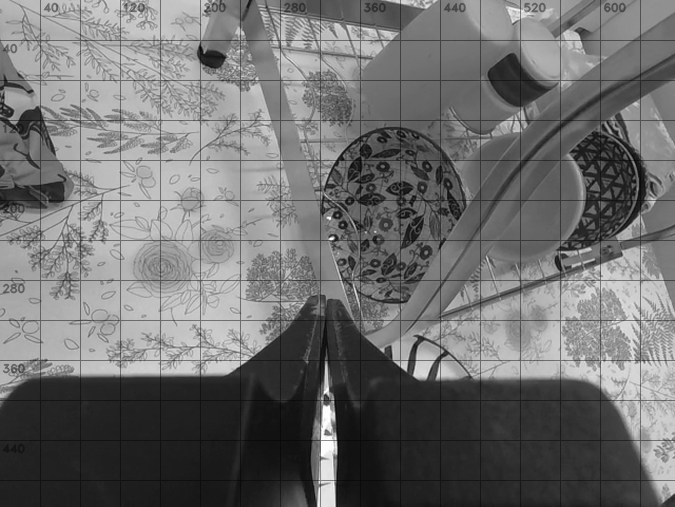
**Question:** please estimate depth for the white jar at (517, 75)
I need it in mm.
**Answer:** 358 millimetres

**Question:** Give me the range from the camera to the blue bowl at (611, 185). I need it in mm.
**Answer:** 368 millimetres

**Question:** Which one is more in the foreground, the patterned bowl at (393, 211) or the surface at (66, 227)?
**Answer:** the surface at (66, 227)

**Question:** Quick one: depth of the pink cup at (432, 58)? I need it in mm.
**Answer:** 308 millimetres

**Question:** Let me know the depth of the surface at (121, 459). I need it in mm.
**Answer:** 30 millimetres

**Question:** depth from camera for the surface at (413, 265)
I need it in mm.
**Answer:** 310 millimetres

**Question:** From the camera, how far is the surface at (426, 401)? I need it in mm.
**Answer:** 34 millimetres

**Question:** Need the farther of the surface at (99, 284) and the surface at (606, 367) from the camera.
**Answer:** the surface at (606, 367)

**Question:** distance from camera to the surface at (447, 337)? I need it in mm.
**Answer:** 398 millimetres

